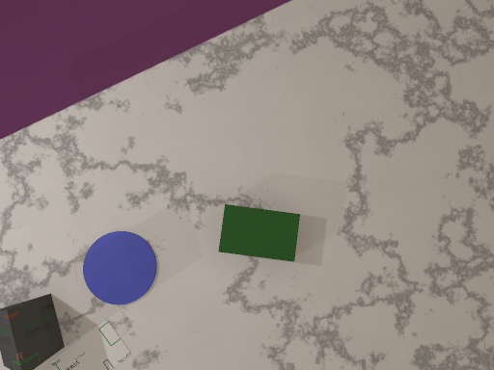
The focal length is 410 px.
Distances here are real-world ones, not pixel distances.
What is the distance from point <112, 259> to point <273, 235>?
20.9cm
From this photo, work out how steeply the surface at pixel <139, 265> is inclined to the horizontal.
0 deg
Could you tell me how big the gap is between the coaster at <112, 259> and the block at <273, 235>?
8.2cm
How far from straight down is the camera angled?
6 deg
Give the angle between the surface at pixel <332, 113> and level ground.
0 deg
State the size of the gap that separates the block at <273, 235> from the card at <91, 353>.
16.6cm
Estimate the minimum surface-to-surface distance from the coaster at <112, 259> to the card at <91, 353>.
2.2cm
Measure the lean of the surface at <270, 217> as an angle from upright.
90 deg
